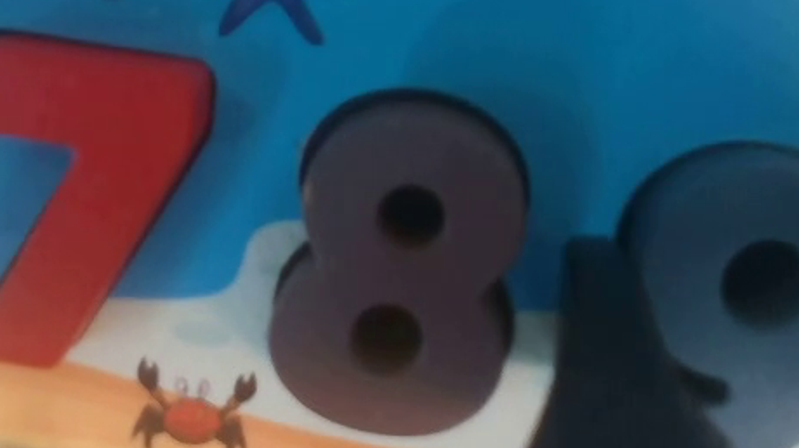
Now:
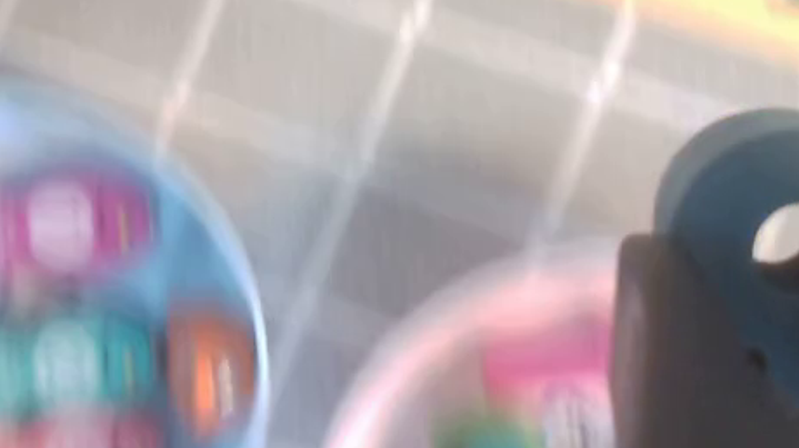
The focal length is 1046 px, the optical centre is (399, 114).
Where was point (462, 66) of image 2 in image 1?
out of view
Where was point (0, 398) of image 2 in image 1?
out of view
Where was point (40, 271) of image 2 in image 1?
out of view
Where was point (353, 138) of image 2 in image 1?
out of view
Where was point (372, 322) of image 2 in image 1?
out of view
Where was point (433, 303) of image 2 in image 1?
out of view
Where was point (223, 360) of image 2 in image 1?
out of view
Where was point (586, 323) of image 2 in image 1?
out of view
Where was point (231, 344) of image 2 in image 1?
out of view
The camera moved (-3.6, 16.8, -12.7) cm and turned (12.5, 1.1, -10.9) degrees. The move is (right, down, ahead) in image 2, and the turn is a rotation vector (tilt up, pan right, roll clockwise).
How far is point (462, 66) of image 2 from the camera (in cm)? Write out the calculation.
Match in image 1: out of view, so can't triangulate
Depth ~ 25.4 cm
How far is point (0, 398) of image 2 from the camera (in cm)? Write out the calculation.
Match in image 1: out of view, so can't triangulate
Depth ~ 24.3 cm
